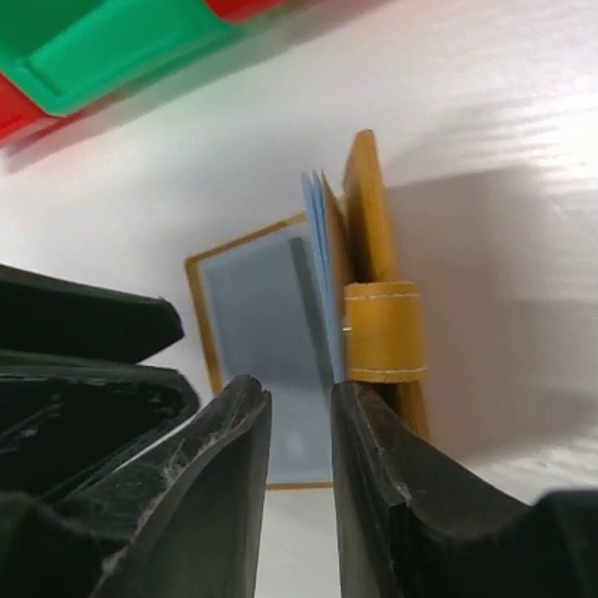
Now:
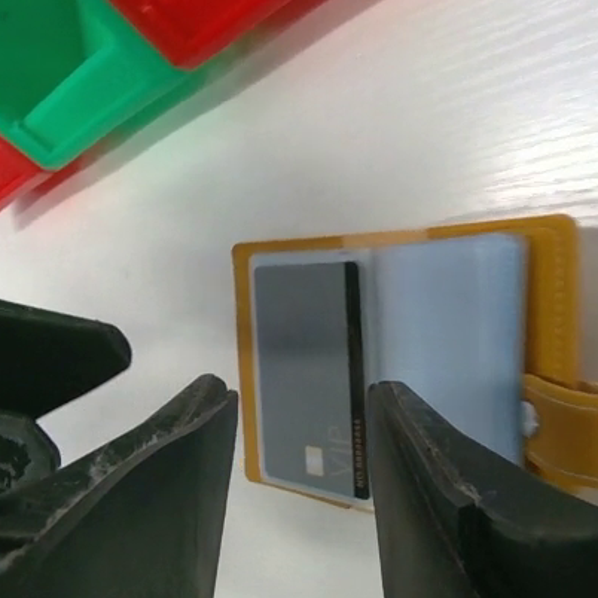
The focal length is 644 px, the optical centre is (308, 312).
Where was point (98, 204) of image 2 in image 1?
[105, 157]
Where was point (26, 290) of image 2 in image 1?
[15, 240]
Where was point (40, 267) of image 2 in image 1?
[33, 216]
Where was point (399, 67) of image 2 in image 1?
[480, 46]
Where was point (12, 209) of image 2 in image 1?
[5, 151]
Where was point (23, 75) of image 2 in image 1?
[30, 6]
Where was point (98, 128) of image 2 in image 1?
[117, 77]
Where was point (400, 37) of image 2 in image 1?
[485, 12]
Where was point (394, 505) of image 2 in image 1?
on the gripper
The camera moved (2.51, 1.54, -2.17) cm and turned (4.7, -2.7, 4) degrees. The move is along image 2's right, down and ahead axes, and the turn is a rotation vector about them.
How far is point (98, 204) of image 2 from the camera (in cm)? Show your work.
Same point in image 1: (105, 157)
Lens distortion: small
Corrected for the turn = (105, 157) rotated by (-4.7, 2.7, -4) degrees = (133, 227)
Disparity in x = 133 − 98 = 35 px
Pixels from centre = 133 − 308 = -175 px
Depth = (focal length × move right − pixels from centre × move ahead) / disparity = (644 × 2.51 − (-175) × (-2.17)) / 35 = (1616.44 − 379.75) / 35 = 1236.69 / 35 = 35.3 cm
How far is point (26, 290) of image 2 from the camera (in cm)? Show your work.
Same point in image 1: (15, 240)
Lens distortion: small
Corrected for the turn = (15, 240) rotated by (-4.7, 2.7, -4) degrees = (50, 313)
Disparity in x = 50 − 26 = 24 px
Pixels from centre = 50 − 308 = -258 px
Depth = (focal length × move right − pixels from centre × move ahead) / disparity = (644 × 2.51 − (-258) × (-2.17)) / 24 = (1616.44 − 559.86) / 24 = 1056.58 / 24 = 44.0 cm
